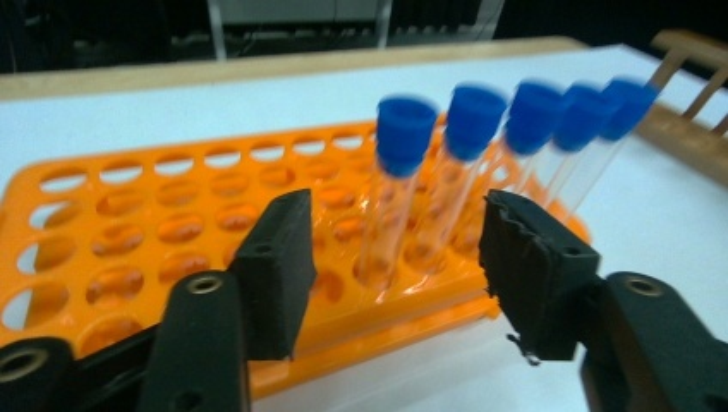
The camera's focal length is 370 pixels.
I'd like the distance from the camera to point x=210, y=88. Approx. 0.337 metres.
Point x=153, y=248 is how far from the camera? Approx. 0.144 metres.
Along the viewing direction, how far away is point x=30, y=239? Approx. 0.141 metres.
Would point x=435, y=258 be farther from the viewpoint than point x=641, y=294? Yes.
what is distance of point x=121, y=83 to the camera Approx. 0.362 metres.
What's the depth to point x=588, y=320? Approx. 0.070 metres.
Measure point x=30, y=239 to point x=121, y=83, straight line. Approx. 0.281 metres.
